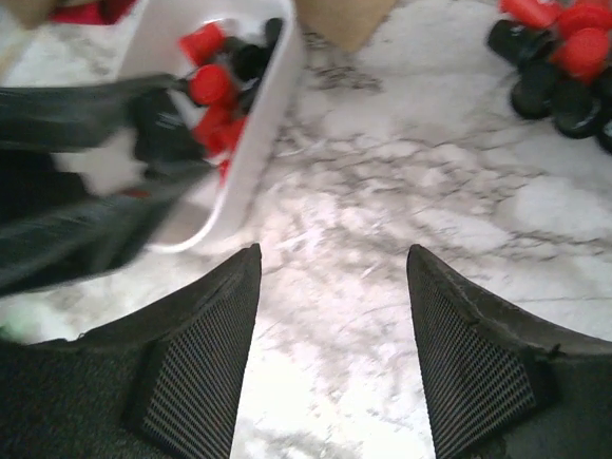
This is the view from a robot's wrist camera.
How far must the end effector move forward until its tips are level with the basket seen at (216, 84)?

23.5 cm

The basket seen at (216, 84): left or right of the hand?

Left

